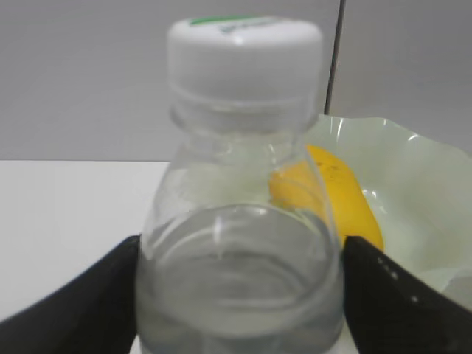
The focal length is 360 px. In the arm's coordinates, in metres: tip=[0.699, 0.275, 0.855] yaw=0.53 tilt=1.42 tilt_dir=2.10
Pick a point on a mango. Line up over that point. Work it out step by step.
Mango: at (358, 209)
Where the gripper would land: below the image
Gap right in the image ≈ 0.074 m
Gap up in the image ≈ 0.096 m
Image right, in the arm's axes = (cos(yaw), sin(yaw)) = (cos(0.53), sin(0.53)) = (0.863, 0.506)
Image up, in the arm's axes = (-sin(yaw), cos(yaw)) = (-0.506, 0.863)
Move = gap right × image right + gap up × image up = 0.074 × (0.863, 0.506) + 0.096 × (-0.506, 0.863) = (0.015, 0.120) m
Goal = tip + move = (0.699, 0.275) + (0.015, 0.120) = (0.714, 0.395) m
Length of the move = √(0.015² + 0.120²) = 0.121 m
Lined up to begin with (within 0.02 m)? 0.121 ≥ 0.02, so no
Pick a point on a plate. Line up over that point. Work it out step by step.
Plate: at (420, 177)
Where the gripper would land: below the image
Gap right in the image ≈ 0.145 m
Gap up in the image ≈ 0.162 m
Image right, in the arm's axes = (cos(yaw), sin(yaw)) = (cos(0.53), sin(0.53)) = (0.863, 0.506)
Image up, in the arm's axes = (-sin(yaw), cos(yaw)) = (-0.506, 0.863)
Move = gap right × image right + gap up × image up = 0.145 × (0.863, 0.506) + 0.162 × (-0.506, 0.863) = (0.043, 0.213) m
Goal = tip + move = (0.699, 0.275) + (0.043, 0.213) = (0.742, 0.488) m
Length of the move = √(0.043² + 0.213²) = 0.217 m
Lined up to begin with (within 0.02 m)? 0.217 ≥ 0.02, so no
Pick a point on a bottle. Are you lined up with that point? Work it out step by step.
Bottle: at (243, 147)
Where the gripper would land: below the image
Gap right in the image ≈ 0.004 m
Gap up in the image ≈ 0.218 m
Image right, in the arm's axes = (cos(yaw), sin(yaw)) = (cos(0.53), sin(0.53)) = (0.863, 0.506)
Image up, in the arm's axes = (-sin(yaw), cos(yaw)) = (-0.506, 0.863)
Move = gap right × image right + gap up × image up = 0.004 × (0.863, 0.506) + 0.218 × (-0.506, 0.863) = (-0.107, 0.190) m
Goal = tip + move = (0.699, 0.275) + (-0.107, 0.190) = (0.592, 0.465) m
Length of the move = √((-0.107)² + 0.190²) = 0.218 m
Lined up (within 0.02 m)? 0.218 ≥ 0.02, so no
